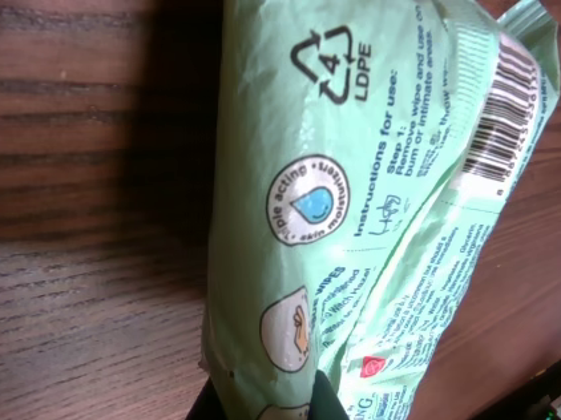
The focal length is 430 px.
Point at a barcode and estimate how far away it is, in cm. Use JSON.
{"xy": [503, 132], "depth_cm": 7.4}
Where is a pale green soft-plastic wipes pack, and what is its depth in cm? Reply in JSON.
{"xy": [390, 93], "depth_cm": 5.7}
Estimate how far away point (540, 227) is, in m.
0.218
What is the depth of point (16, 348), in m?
0.094
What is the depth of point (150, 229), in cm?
9.4
